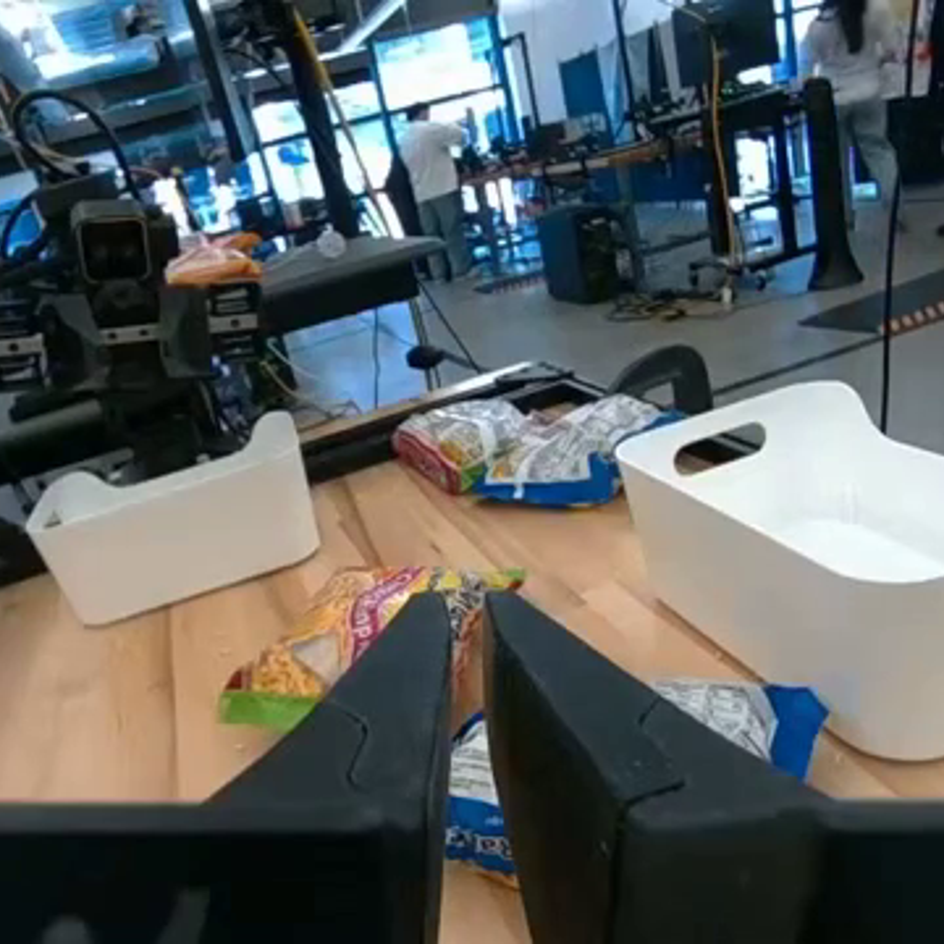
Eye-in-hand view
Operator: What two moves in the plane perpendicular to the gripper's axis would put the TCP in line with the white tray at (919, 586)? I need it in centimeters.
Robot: 16.6 centimeters to the right; 7.8 centimeters down.
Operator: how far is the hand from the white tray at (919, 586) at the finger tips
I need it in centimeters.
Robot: Approx. 24.1 centimeters.
